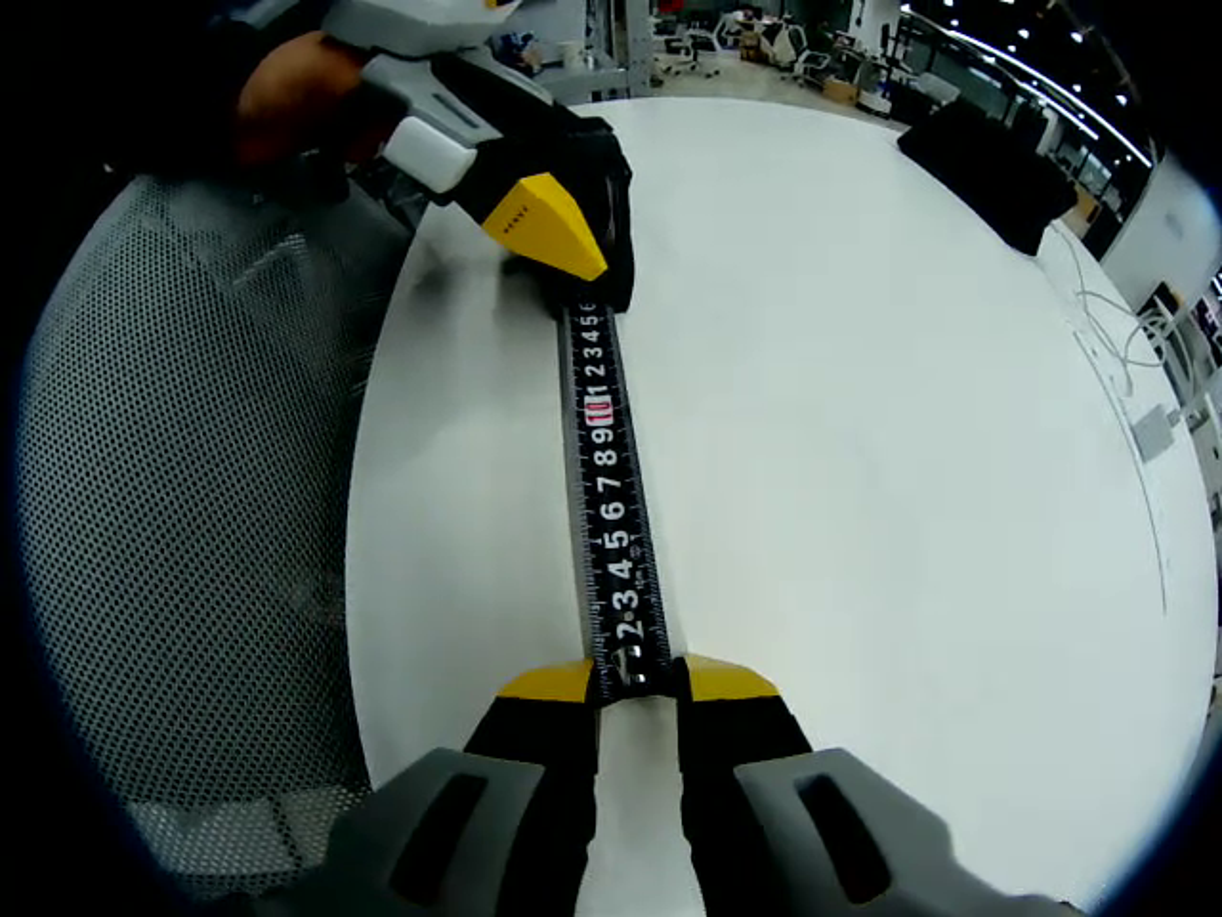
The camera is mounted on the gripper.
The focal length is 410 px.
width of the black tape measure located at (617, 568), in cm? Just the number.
2.5
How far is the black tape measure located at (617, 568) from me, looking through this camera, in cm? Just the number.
12.7
